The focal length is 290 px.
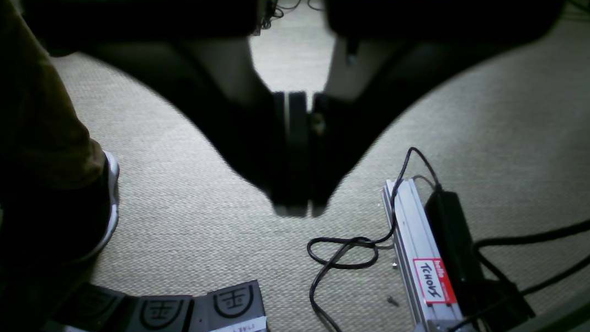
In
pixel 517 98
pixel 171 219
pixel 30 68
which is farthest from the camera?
pixel 517 98

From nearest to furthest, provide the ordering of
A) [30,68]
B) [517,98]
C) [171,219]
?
[30,68]
[171,219]
[517,98]

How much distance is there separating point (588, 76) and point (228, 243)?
1312 mm

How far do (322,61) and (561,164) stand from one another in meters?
0.779

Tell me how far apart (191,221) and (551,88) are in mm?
1174

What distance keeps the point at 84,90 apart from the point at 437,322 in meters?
1.187

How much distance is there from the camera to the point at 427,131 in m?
0.852

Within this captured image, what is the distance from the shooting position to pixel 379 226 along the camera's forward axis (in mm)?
652

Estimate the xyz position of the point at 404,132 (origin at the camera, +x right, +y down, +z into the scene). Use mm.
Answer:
(315, -95, 850)

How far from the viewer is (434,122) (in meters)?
0.877

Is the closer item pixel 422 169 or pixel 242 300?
pixel 242 300

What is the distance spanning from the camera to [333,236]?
0.635 meters

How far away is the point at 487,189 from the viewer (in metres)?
0.714

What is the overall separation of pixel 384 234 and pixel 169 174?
21.42 inches

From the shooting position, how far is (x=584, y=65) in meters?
1.070

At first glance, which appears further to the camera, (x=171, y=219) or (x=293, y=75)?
(x=293, y=75)

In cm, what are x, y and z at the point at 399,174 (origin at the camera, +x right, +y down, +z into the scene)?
(26.5, 2.2, 74.5)

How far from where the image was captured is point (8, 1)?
40.4cm

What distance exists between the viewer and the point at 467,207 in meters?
0.681

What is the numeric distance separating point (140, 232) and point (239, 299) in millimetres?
280

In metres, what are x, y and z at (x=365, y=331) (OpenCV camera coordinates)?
(0.121, 0.284, 0.514)

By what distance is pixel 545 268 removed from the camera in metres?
0.599

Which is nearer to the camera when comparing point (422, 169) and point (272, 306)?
point (272, 306)
